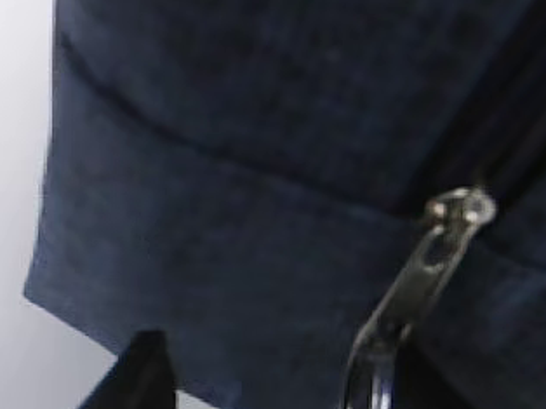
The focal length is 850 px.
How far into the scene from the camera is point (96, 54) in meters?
0.093

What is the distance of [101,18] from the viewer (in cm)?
8.9

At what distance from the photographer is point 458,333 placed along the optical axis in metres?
0.110

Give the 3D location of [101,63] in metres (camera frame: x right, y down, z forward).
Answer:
(-0.019, -0.015, 0.094)

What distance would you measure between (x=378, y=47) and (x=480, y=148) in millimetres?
16

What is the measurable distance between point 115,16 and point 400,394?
0.052 metres

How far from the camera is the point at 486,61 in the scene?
0.078 m

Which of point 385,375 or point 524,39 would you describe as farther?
point 385,375

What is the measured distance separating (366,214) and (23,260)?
0.117 meters

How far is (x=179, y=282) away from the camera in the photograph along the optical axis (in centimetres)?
12.3

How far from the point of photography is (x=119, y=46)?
9.1cm

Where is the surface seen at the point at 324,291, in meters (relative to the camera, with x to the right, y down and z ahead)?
(0.007, 0.012, 0.113)

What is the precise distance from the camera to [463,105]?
8.2 cm

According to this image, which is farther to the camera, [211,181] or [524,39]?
[211,181]

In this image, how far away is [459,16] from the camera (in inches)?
2.96

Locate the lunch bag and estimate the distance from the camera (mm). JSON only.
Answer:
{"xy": [287, 171], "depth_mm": 97}

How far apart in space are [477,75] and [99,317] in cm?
8.3

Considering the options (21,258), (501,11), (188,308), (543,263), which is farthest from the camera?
(21,258)
